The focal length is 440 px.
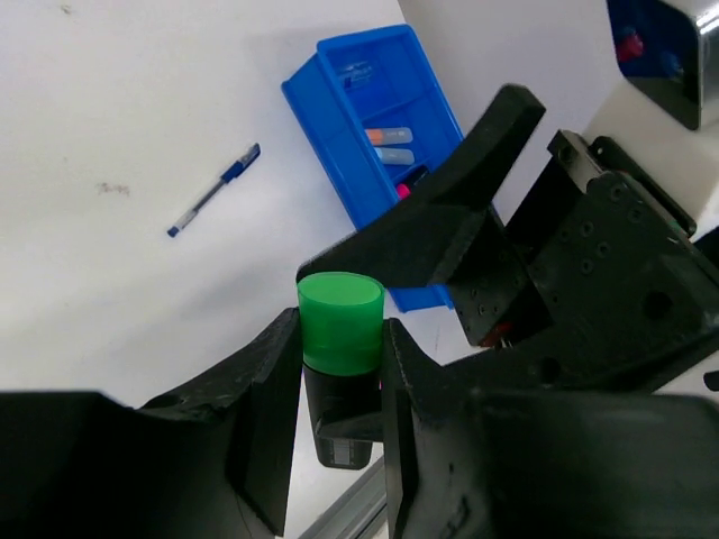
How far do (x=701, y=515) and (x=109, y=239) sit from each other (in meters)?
0.43

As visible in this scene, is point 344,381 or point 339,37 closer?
point 344,381

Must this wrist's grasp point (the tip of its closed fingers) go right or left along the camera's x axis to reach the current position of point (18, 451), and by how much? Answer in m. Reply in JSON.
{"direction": "left", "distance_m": 0.018}

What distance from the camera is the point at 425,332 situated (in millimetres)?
629

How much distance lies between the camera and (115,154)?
1.305 feet

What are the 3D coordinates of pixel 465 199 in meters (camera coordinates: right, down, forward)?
(0.043, -0.030, 0.181)

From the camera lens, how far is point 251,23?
526 millimetres

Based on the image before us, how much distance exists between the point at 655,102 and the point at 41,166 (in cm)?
42.0

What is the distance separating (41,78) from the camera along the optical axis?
37.0 cm

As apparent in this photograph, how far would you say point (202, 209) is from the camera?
0.44 m

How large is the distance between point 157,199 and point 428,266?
0.31m

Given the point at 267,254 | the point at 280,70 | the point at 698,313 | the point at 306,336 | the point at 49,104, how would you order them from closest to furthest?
the point at 698,313 < the point at 306,336 < the point at 49,104 < the point at 267,254 < the point at 280,70

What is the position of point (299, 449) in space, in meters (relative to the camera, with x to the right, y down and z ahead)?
(-0.064, 0.186, 0.466)

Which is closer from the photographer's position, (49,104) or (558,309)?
(558,309)

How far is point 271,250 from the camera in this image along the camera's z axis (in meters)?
0.49

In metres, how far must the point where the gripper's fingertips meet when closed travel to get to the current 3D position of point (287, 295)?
0.35

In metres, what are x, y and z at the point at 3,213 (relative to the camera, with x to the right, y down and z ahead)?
(-0.274, -0.046, 0.337)

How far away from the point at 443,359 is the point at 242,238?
1.131ft

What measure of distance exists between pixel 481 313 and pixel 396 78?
536mm

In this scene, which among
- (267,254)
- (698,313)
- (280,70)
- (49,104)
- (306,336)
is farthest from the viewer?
(280,70)

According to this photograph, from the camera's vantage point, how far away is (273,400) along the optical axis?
9.7cm

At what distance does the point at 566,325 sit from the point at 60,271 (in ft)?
1.24

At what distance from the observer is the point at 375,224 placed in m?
0.19

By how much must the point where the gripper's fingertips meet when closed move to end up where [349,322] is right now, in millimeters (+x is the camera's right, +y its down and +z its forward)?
(3, -2, -16)

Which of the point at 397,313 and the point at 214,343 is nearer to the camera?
the point at 214,343

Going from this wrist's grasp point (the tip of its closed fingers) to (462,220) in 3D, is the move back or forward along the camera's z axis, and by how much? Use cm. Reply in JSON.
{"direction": "forward", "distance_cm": 4.1}

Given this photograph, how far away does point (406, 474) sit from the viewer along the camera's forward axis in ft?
0.22
